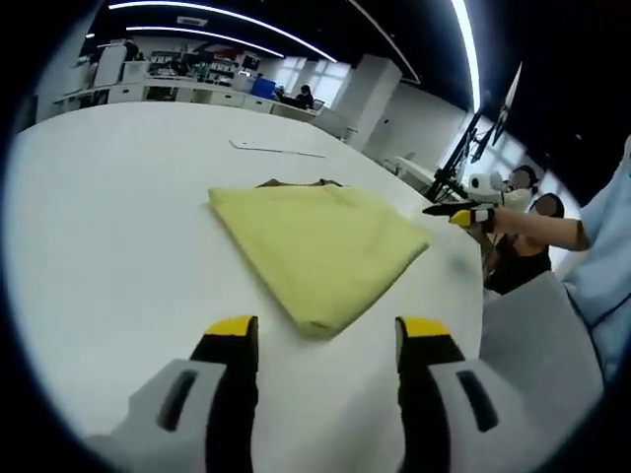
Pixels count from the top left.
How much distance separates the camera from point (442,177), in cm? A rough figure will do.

around 94 centimetres

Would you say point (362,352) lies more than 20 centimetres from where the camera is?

no

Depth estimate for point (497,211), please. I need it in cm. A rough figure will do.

around 33 centimetres

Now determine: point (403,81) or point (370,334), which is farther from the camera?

point (403,81)

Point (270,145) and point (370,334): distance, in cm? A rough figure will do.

around 48 centimetres

